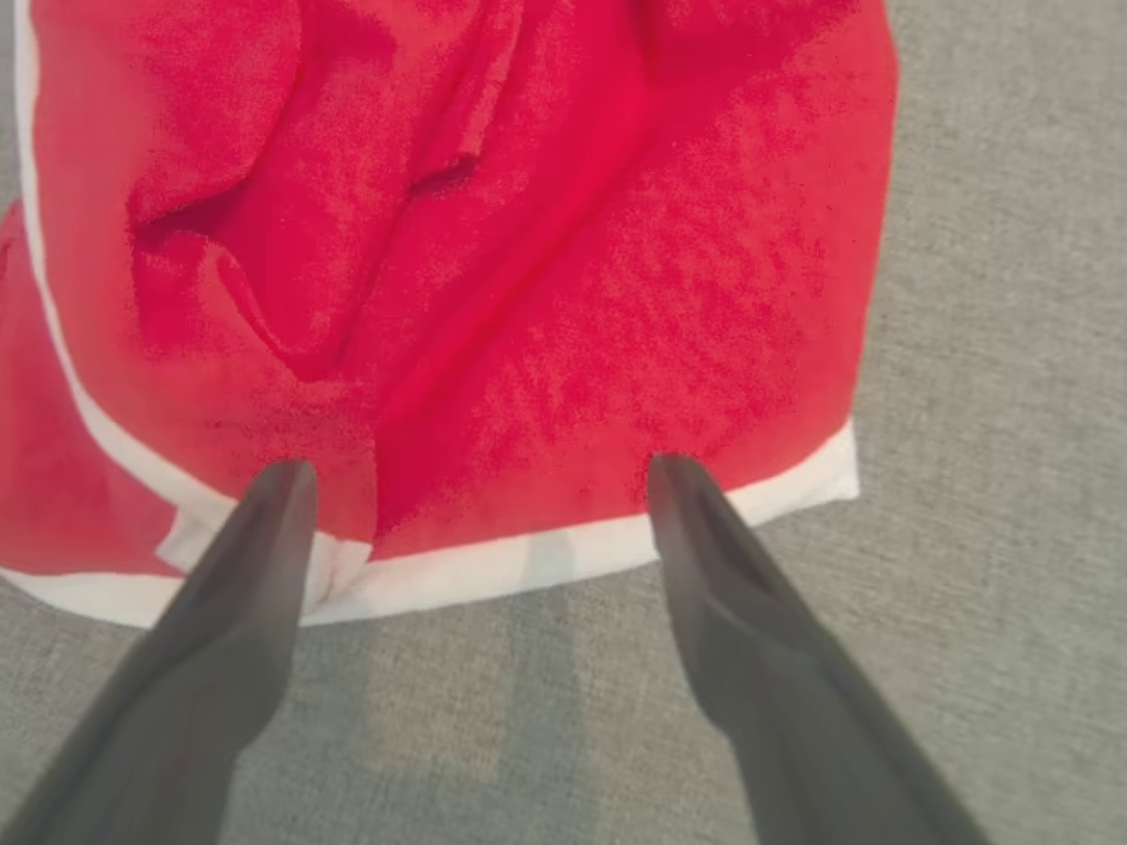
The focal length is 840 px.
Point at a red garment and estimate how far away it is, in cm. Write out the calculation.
Pixel: (456, 77)
Opposite edges: (24, 195), (884, 195)
Size in the image = 884 - 24 = 860 px
Actual size ≈ 14.3 cm
Depth = focal length · actual size / size in the image = 840 · 14.3 / 860 = 14.0 cm
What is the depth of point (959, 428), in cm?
17.0
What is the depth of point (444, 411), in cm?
15.3
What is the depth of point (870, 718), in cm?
6.7
